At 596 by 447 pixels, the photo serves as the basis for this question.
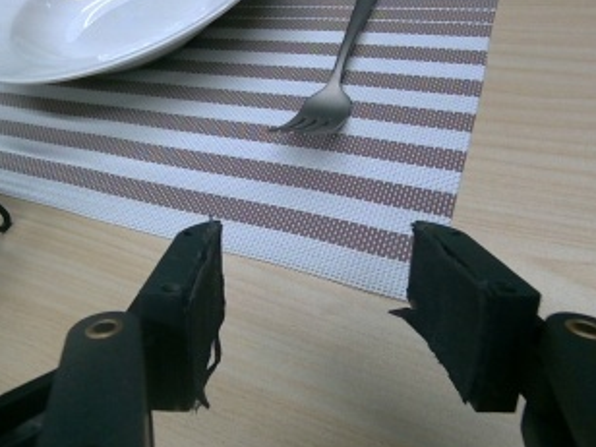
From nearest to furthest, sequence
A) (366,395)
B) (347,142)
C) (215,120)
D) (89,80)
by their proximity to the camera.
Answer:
(366,395), (347,142), (215,120), (89,80)

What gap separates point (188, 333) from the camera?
72 mm

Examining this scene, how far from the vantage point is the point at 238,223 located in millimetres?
174

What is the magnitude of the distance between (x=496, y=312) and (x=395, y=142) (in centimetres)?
12.4

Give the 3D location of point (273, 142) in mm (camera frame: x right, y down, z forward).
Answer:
(-12, -38, 197)

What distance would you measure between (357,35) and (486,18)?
0.067 metres

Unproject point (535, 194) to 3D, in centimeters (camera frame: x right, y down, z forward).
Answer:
(8.8, -1.1, 16.0)

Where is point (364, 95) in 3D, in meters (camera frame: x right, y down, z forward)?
(0.032, -0.062, 0.205)

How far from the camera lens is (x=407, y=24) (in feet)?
0.761

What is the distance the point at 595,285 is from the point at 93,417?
149 millimetres

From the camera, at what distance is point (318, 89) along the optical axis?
0.213m

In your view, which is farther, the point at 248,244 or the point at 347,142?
the point at 347,142

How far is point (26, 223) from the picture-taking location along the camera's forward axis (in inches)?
7.66

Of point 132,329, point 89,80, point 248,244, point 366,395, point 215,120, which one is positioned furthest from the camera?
point 89,80

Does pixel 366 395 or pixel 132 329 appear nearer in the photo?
pixel 132 329

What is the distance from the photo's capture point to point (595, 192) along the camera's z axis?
156mm

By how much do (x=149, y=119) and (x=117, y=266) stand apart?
0.090 meters

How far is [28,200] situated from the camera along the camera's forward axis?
0.668 ft

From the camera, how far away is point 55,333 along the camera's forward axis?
15.8 centimetres

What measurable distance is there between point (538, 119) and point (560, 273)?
7.3 centimetres

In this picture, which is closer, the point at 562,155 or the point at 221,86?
the point at 562,155

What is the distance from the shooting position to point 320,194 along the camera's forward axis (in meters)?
0.175

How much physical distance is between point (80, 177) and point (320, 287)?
138 mm
